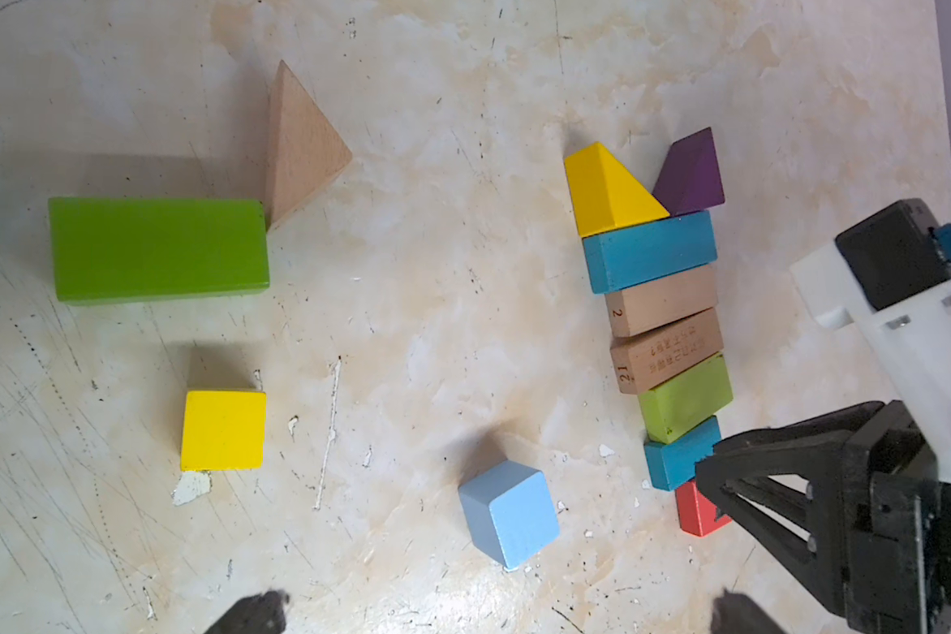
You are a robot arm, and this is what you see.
(1) Are both of these false from the camera's view: 'the yellow cube seen at [221, 431] is right of the gripper' and 'the gripper is left of the yellow cube seen at [221, 431]'?
[A] no
[B] yes
Solution: B
(2) If this photo were printed on clear film and viewed from the front, would the light blue cube seen at [506, 516] be on the right or left of the yellow cube seen at [221, 431]?
[A] right
[B] left
Solution: A
